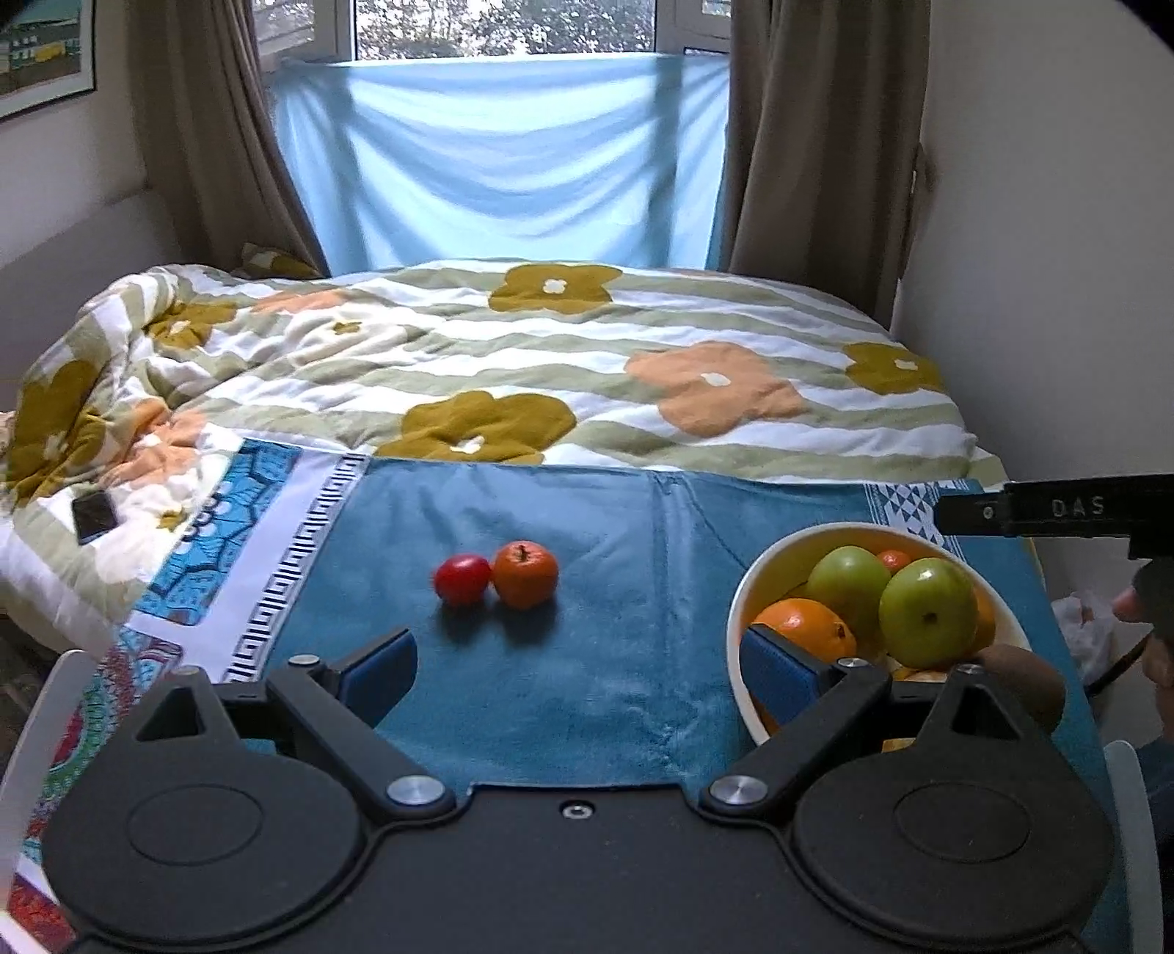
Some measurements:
> Which way would you flick the orange seen at (805,624), right or left from the camera's view, to shrink its gap to the small red fruit seen at (462,577)?
Left
> If the small red fruit seen at (462,577) tows the orange seen at (805,624) behind it, which way is the pair heading in the image, left or right?
Left
